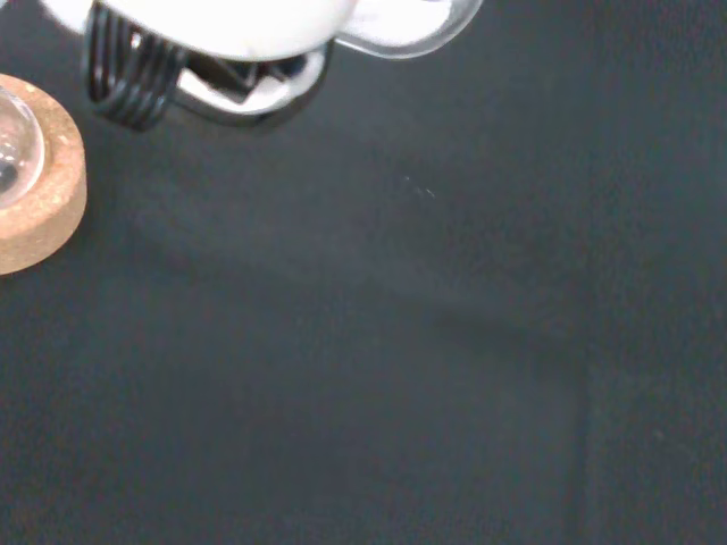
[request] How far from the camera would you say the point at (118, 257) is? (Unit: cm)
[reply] ~29.9 cm
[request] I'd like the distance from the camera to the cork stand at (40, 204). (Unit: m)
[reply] ~0.266 m
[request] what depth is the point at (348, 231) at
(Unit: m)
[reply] ~0.342 m
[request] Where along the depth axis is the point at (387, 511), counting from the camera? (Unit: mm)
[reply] ~290 mm
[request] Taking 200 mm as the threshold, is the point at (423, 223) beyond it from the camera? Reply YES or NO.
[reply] YES
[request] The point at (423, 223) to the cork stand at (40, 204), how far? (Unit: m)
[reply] ~0.179 m
